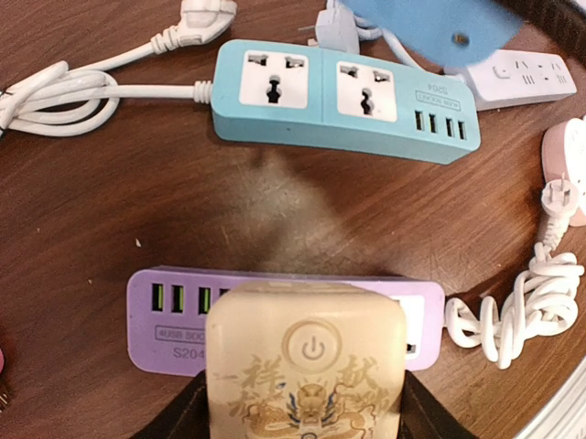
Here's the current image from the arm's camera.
Tell me whether the point at (218,157) is closer to the camera than the point at (226,328).
(A) Yes (B) No
Answer:
B
What's the camera's distance to the point at (253,36)?
(A) 0.18 m (B) 0.29 m
Answer:
A
i need the depth for the point at (62,380)
(A) 0.14 m (B) 0.85 m (C) 0.46 m (D) 0.25 m
Answer:
A
Are the camera and the point at (145,347) more than 0.2 m apart?
(A) Yes (B) No
Answer:
B
Checking: how far is the point at (66,234) from my camera right now?
(A) 0.15 m (B) 0.07 m
Answer:
A
Camera-to-point at (300,138) range?
(A) 0.16 m (B) 0.11 m
Answer:
A
